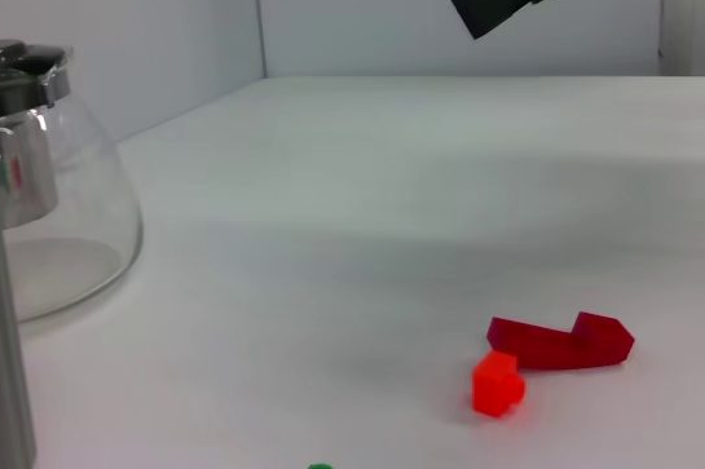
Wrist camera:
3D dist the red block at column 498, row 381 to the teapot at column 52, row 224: 20.9 centimetres
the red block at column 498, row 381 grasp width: 1.8 centimetres
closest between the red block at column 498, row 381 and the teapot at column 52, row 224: The red block
